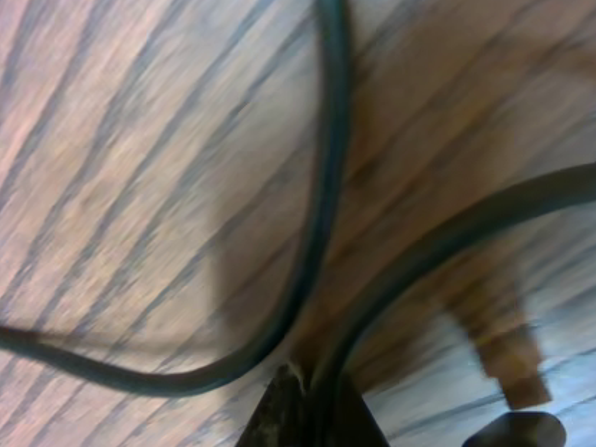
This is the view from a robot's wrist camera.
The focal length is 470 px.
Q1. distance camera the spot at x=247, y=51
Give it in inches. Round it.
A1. 3

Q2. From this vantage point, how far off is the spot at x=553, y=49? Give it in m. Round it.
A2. 0.06

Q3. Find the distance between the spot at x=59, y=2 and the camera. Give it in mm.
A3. 83

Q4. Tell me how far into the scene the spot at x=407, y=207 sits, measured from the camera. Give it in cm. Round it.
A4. 8

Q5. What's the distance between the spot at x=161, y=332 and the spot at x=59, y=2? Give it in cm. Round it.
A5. 7

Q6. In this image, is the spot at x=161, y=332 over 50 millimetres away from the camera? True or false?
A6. True

